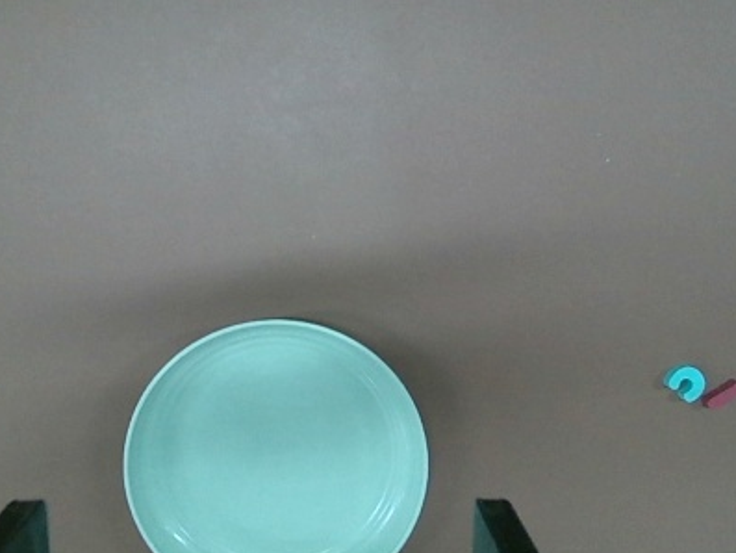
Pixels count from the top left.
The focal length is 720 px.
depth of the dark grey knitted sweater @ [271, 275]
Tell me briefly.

I can't see the dark grey knitted sweater here.

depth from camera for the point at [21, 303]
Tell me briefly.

The z-distance from the camera to the point at [21, 303] is 46.1 cm.

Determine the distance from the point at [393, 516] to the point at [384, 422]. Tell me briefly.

Between the point at [393, 516] and the point at [384, 422], the distance is 6.3 cm.

